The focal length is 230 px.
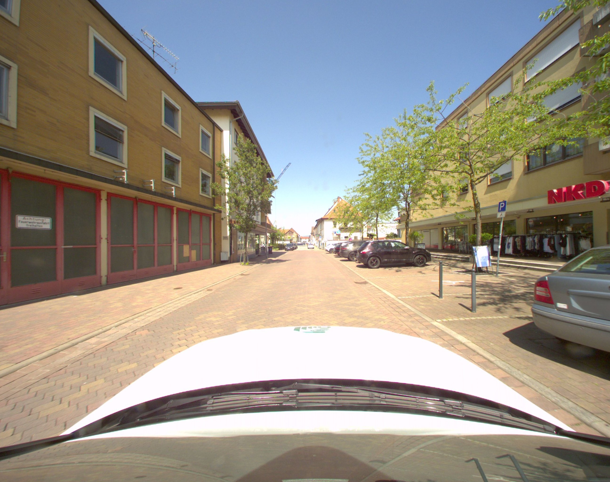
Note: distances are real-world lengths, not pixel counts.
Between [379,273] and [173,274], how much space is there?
10.3m

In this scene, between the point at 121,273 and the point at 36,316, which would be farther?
the point at 121,273

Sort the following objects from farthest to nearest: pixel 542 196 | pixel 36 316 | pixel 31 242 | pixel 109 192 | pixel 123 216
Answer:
pixel 542 196 > pixel 123 216 > pixel 109 192 > pixel 31 242 > pixel 36 316

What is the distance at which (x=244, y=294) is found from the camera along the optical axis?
277 inches

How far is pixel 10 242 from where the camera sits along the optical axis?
5.94 metres

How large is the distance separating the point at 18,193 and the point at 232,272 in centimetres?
789

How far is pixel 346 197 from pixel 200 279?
88.4ft

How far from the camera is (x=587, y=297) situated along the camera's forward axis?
2.57 meters

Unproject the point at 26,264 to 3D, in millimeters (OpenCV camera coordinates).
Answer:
(-7778, 688, 6290)

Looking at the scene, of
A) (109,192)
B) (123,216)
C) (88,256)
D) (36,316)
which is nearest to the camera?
(36,316)

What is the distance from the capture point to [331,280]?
923 centimetres

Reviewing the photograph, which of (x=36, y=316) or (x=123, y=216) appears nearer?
(x=36, y=316)

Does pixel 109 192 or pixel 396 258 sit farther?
pixel 396 258

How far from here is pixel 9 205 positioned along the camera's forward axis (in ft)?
19.4

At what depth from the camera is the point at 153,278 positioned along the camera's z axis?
32.6 feet

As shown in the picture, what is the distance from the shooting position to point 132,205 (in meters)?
9.60

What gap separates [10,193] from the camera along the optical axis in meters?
5.94

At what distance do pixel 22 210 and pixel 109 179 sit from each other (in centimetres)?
230

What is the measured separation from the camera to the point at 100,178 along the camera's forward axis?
7.70 meters

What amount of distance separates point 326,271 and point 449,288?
6.07 meters

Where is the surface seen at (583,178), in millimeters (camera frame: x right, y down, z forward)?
(13139, -2910, 10913)

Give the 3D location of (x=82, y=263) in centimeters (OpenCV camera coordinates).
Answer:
(-764, 81, 770)

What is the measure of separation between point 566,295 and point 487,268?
10.1 meters
